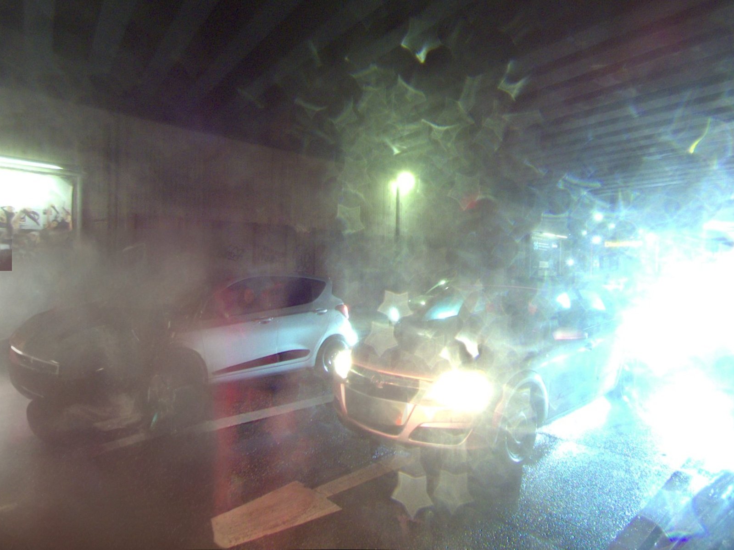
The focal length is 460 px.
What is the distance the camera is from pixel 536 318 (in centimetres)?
416

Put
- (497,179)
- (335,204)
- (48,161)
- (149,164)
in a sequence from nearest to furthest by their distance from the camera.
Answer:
1. (48,161)
2. (149,164)
3. (335,204)
4. (497,179)

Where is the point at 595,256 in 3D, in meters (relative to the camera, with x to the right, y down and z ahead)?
(9.59, -0.76, 19.68)

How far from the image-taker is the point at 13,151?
28.1ft

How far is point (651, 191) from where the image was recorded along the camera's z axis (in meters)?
22.4

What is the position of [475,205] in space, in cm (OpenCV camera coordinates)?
(483, -299, 2053)

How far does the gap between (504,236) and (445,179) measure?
4.48m

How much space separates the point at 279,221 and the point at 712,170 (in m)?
16.4

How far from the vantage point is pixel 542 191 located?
905 inches

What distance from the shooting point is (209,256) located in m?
11.6

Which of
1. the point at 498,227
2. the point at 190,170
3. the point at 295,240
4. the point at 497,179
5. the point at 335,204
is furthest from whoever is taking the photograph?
the point at 498,227

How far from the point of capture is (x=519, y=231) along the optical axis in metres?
23.3

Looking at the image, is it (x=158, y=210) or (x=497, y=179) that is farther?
(x=497, y=179)

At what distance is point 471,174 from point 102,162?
1372 cm

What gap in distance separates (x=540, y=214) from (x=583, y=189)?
294cm

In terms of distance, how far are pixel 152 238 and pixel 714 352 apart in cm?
1174

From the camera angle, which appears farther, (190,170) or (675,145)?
(675,145)

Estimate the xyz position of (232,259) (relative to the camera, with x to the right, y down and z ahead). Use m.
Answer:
(-3.61, -0.41, 12.03)

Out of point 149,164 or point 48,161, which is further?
point 149,164

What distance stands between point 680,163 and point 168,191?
17.0 meters

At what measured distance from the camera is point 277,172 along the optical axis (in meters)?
13.0

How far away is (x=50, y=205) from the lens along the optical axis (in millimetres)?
8953

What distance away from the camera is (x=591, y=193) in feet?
76.6
